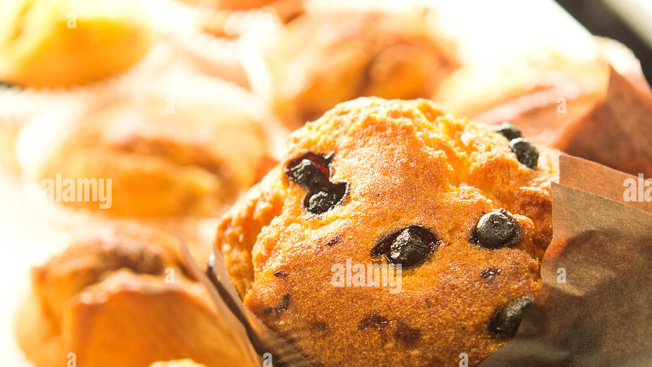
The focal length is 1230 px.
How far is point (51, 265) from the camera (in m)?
0.338
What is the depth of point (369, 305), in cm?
23.3
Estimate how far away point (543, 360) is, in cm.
23.3
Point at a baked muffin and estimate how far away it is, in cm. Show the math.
Pixel: (407, 225)
Opposite edges: (236, 289), (550, 202)
Apparent size = √((550 − 236)² + (289 − 202)²) = 326 px
Physical size ≈ 6.3 cm
Distance from the camera = focal length × physical size ÷ apparent size = 1230 × 6.3 ÷ 326 = 23.8 cm
